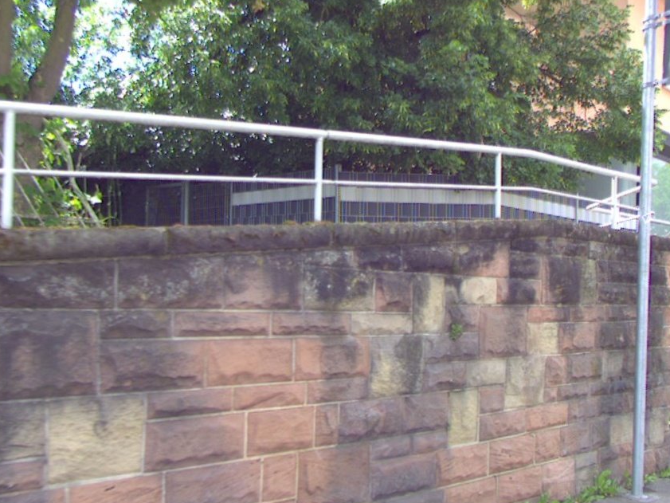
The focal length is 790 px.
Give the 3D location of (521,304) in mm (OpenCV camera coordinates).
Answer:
(1141, 314, 4931)

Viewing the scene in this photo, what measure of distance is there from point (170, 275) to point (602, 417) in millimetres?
3672

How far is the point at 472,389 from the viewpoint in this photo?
4.56 m

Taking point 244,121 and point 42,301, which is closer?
point 42,301

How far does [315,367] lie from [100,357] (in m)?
1.11

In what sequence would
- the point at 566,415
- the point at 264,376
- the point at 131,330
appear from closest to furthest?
the point at 131,330 → the point at 264,376 → the point at 566,415

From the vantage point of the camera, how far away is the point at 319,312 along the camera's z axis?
3.71m

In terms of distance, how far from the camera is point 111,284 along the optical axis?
2.96 m

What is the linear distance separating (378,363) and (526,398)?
1.44 meters

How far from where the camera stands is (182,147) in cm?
1209

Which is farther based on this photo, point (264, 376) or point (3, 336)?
point (264, 376)

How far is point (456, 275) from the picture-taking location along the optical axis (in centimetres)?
446

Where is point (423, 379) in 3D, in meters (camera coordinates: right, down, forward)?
(0.47, 0.66, 4.22)

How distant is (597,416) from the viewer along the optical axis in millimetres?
5572

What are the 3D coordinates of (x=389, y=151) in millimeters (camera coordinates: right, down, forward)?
(746, -1306, 11073)

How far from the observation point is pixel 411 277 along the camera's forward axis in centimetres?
415

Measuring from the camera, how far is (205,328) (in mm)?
3217

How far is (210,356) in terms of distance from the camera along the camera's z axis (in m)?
3.26

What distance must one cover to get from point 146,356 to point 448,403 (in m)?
1.95

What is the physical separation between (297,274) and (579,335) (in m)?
2.60

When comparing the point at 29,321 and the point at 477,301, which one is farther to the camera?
the point at 477,301

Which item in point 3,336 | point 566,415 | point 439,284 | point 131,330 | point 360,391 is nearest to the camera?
point 3,336

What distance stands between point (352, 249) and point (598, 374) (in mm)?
2590
